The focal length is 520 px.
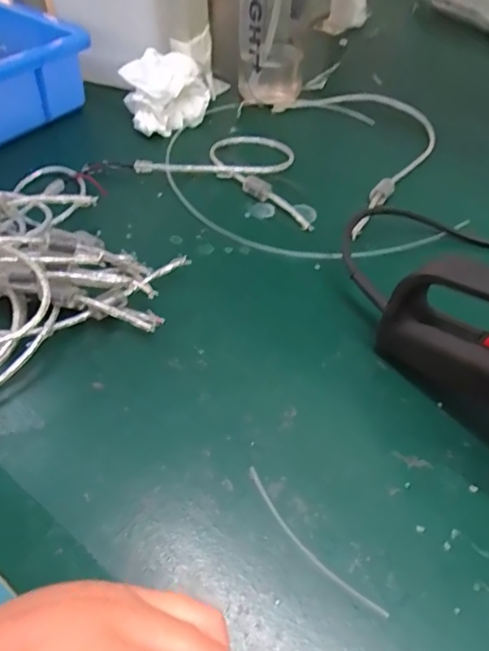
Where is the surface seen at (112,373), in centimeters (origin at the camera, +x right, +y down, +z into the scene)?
(-9.3, 3.4, 36.6)

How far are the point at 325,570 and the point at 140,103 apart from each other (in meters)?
0.47

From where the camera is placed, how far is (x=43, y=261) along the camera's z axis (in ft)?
1.19

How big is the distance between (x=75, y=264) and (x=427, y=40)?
0.64 metres

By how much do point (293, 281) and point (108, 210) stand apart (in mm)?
185

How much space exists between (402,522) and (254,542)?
88 millimetres

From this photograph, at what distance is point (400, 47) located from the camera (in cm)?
72.1

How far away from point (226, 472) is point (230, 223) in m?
0.24

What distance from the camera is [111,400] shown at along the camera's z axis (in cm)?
35.0

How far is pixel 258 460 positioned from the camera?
1.080 ft

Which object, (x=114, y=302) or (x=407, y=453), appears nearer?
(x=407, y=453)

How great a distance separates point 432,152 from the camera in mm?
549

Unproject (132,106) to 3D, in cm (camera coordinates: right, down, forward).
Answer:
(-11.8, -23.2, 55.3)

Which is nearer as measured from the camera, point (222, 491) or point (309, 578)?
point (309, 578)

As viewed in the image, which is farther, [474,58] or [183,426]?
[474,58]

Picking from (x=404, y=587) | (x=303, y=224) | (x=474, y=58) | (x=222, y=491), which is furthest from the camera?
(x=474, y=58)

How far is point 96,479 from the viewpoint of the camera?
31.6cm

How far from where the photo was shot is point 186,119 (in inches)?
22.36

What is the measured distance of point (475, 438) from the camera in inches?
13.51

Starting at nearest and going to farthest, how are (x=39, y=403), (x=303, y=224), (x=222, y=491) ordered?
(x=222, y=491) < (x=39, y=403) < (x=303, y=224)

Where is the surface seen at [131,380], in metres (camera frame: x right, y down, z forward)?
(-0.078, 0.038, 0.363)

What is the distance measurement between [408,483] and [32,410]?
0.25 metres

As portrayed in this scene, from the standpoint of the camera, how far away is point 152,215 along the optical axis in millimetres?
476
